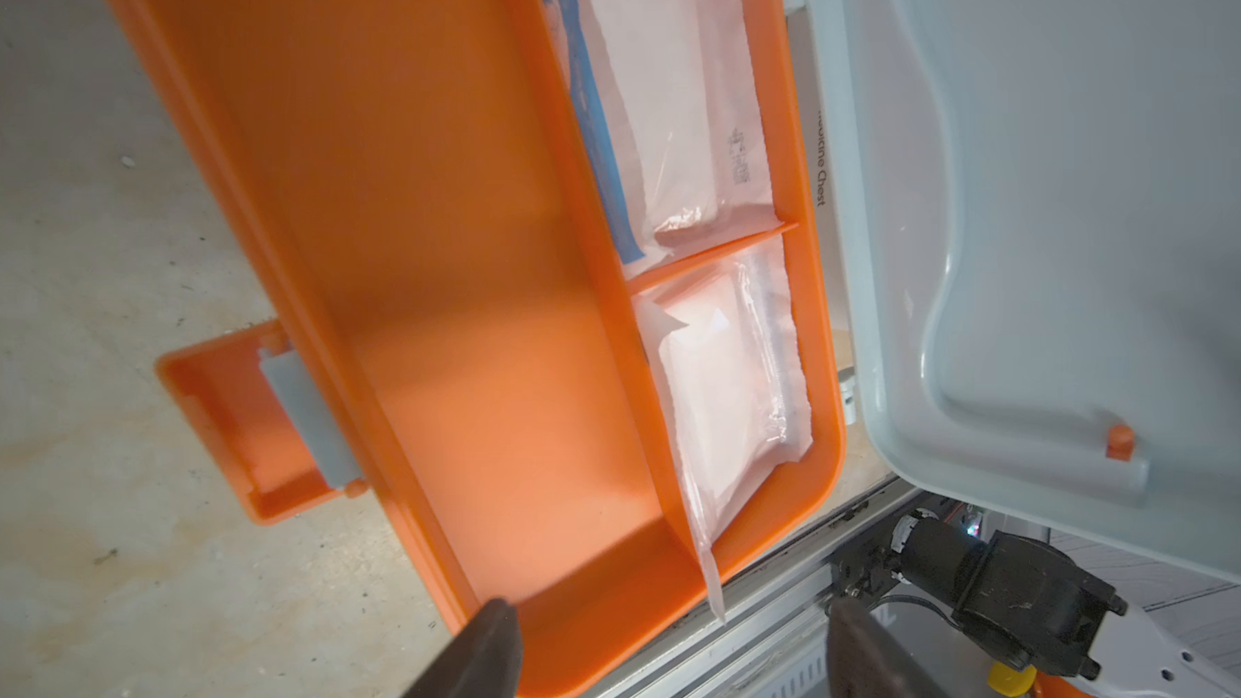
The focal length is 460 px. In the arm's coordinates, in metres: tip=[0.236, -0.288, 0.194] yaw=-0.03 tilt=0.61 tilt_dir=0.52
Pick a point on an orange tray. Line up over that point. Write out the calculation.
Orange tray: at (441, 275)
Going straight down, the gripper lands at: (544, 475)
Gap right in the image ≈ -0.028 m
Gap up in the image ≈ 0.064 m
Image right, in the arm's axes = (cos(yaw), sin(yaw)) = (cos(-0.03), sin(-0.03)) = (1.000, -0.030)
Image up, in the arm's axes = (-sin(yaw), cos(yaw)) = (0.030, 1.000)
Move = gap right · image right + gap up · image up = -0.028 · (1.000, -0.030) + 0.064 · (0.030, 1.000) = (-0.026, 0.065) m
Goal = tip + move = (0.236, -0.288) + (-0.026, 0.065) = (0.210, -0.223) m
Length of the move = √((-0.026)² + 0.065²) = 0.070 m
Lined up before moving (within 0.02 m)? 0.070 ≥ 0.02, so no
